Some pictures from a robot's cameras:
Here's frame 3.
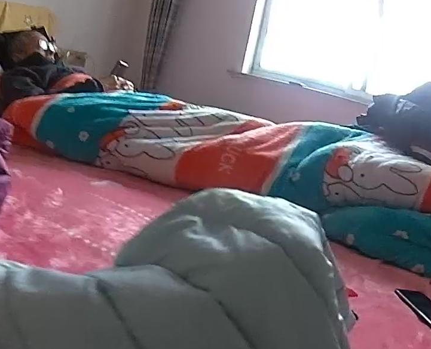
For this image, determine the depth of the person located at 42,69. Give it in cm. Around 150.7 cm
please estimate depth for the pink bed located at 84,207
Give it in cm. Around 70.3 cm
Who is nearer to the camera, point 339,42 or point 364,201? Point 364,201
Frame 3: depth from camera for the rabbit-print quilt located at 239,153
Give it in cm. Around 103.9 cm
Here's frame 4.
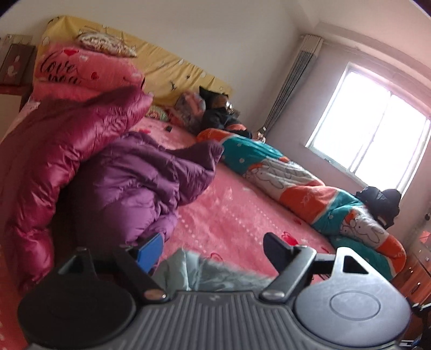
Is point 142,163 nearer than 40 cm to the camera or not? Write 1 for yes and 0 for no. 1
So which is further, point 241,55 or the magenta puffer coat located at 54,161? Point 241,55
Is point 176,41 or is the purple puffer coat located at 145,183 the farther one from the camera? Point 176,41
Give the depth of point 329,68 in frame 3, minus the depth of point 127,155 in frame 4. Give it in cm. 225.0 cm
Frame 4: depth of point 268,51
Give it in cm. Around 205.0 cm
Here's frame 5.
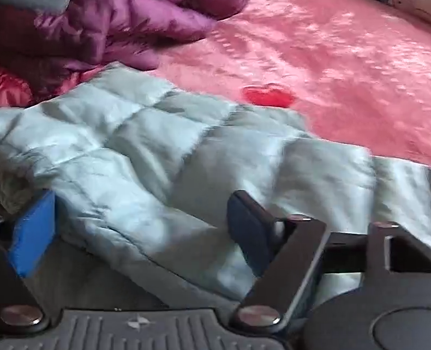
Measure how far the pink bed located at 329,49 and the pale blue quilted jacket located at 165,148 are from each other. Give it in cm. Around 37.3 cm
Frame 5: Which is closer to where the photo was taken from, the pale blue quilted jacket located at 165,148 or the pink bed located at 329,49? The pale blue quilted jacket
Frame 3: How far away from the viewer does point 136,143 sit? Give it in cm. Around 108.0 cm
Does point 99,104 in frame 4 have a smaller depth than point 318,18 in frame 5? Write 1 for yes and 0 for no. 1
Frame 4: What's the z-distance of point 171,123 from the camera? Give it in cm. Around 140.1 cm
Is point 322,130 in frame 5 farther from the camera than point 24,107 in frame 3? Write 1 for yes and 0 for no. 0
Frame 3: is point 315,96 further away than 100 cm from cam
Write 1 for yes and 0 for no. 1
